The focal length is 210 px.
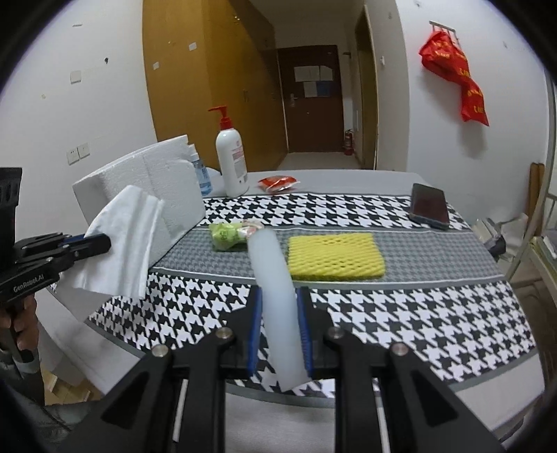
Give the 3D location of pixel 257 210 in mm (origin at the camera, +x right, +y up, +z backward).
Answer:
(-39, 48, -388)

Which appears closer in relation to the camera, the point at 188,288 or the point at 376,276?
the point at 376,276

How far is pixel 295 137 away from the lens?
3.588m

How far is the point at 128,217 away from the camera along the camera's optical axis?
0.586 feet

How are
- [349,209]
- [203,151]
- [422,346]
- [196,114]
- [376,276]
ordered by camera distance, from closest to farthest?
[422,346] → [376,276] → [349,209] → [196,114] → [203,151]

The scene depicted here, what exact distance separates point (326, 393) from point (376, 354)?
4.00 inches

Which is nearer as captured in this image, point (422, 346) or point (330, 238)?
point (422, 346)

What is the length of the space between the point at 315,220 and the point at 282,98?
3.734 m

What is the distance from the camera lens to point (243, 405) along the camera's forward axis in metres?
0.128

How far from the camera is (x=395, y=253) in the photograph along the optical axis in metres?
0.251

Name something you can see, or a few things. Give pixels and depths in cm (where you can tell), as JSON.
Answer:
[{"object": "red packet", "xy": [279, 183], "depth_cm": 42.7}, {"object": "yellow foam net", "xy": [336, 258]}, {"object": "white pump bottle", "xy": [232, 164], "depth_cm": 40.8}, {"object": "green packet", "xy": [226, 235], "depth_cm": 28.1}, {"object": "houndstooth cloth", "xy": [418, 314], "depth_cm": 17.3}, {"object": "small blue bottle", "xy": [204, 179]}]

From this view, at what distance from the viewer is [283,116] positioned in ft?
11.108

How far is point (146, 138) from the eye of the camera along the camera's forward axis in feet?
4.318

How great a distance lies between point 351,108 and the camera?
304.1 centimetres

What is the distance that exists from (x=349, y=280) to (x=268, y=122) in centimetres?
276.3

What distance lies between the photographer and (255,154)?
7.010ft

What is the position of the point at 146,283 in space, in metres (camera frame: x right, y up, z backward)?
(-0.141, -0.049, -0.191)

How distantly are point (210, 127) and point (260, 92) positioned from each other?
1.277 metres
